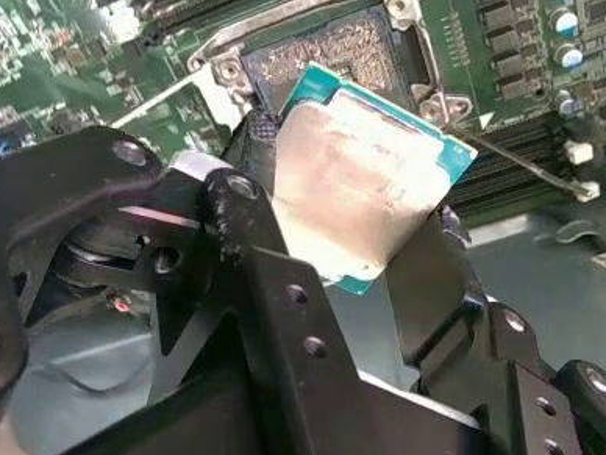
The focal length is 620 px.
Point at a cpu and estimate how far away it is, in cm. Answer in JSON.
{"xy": [353, 180], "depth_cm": 14.1}
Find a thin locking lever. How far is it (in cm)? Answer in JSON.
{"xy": [550, 177], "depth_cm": 27.0}
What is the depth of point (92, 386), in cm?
31.1
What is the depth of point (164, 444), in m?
0.064
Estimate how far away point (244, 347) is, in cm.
8.3
